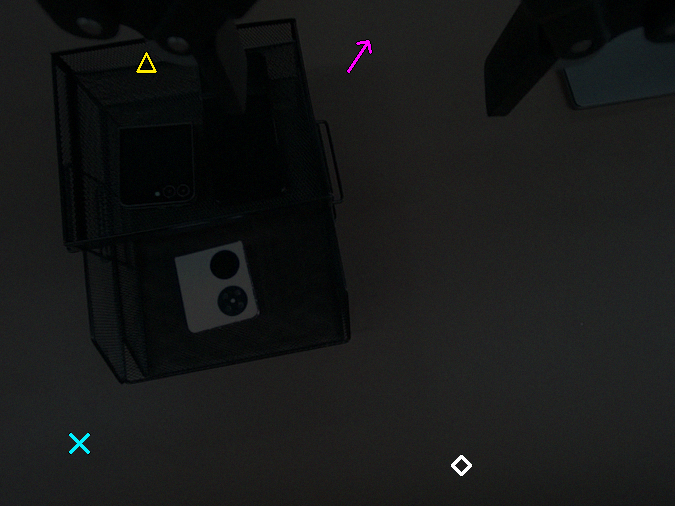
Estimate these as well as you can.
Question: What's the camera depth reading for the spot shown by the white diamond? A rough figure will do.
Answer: About 48 cm.

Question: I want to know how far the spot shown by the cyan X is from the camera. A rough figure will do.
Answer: About 48 cm.

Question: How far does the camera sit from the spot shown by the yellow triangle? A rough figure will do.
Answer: About 43 cm.

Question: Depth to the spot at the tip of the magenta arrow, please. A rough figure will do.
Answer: About 59 cm.

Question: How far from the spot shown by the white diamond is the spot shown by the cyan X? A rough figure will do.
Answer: About 45 cm.

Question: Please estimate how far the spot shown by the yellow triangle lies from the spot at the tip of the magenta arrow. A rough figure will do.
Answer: About 31 cm.

